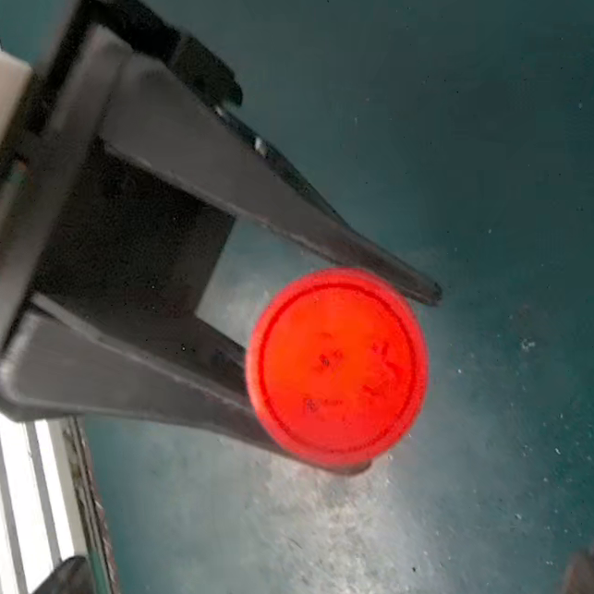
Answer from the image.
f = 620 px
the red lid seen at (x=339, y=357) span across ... 32 millimeters
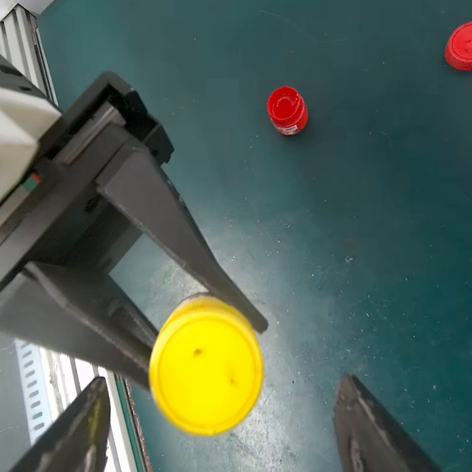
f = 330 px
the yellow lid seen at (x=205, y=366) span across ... 31 millimeters
